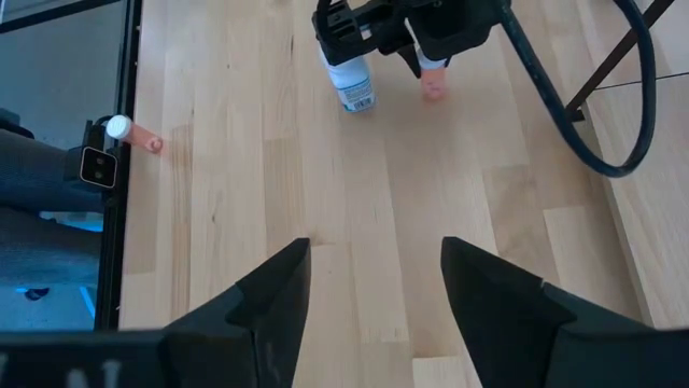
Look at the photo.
Question: To place the pink bottle at (123, 129) at the white-capped bottle at (350, 74), which direction across the image would it travel, left or right?
(A) right
(B) left
Answer: (A) right

Question: Would the gripper's fingertips be past the white-capped bottle at (350, 74) after a 40 centimetres push forward?
(A) Yes
(B) No
Answer: (A) Yes

